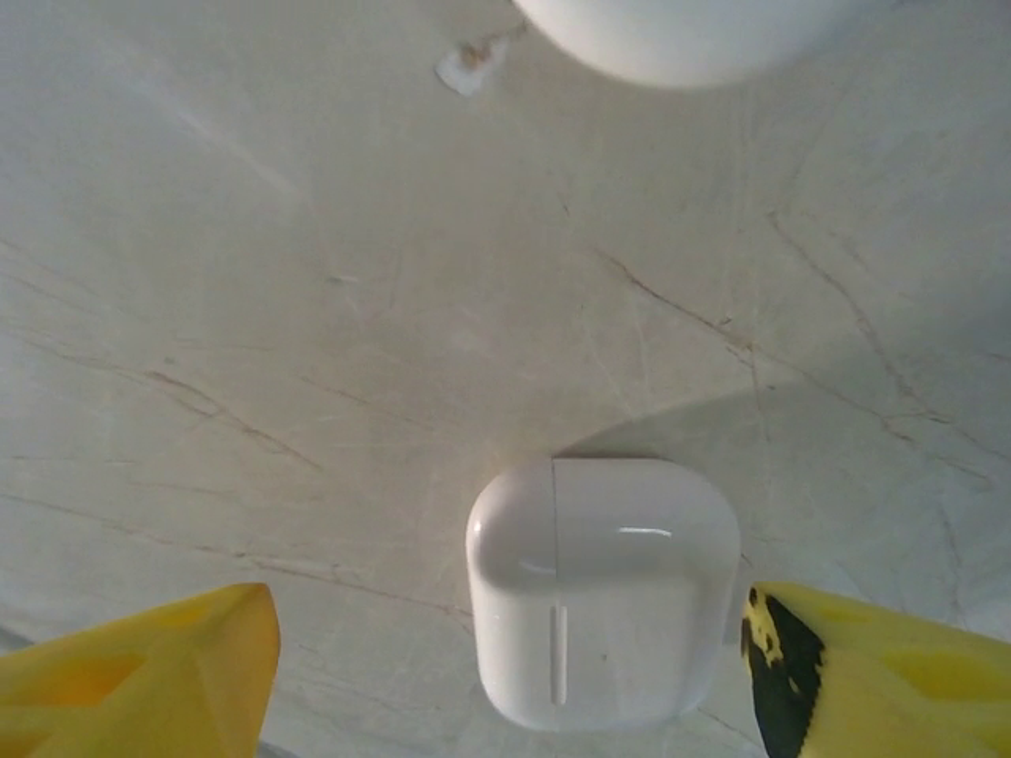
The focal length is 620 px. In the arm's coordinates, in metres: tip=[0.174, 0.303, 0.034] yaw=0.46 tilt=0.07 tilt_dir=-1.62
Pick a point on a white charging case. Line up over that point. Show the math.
White charging case: at (608, 592)
Spot straight below the gripper: (509, 567)
Offset right in the image ≈ 0.017 m
Offset up in the image ≈ -0.005 m
Image right, in the arm's axes = (cos(yaw), sin(yaw)) = (cos(0.46), sin(0.46)) = (0.896, 0.444)
Image up, in the arm's axes = (-sin(yaw), cos(yaw)) = (-0.444, 0.896)
Move = offset right × image right + offset up × image up = 0.017 × (0.896, 0.444) + (-0.005) × (-0.444, 0.896) = (0.017, 0.003) m
New position = tip + move = (0.174, 0.303) + (0.017, 0.003) = (0.191, 0.306) m
Distance to move = √(0.017² + 0.003²) = 0.017 m
Already lined up (within 0.02 m)? 0.017 < 0.02, so yes
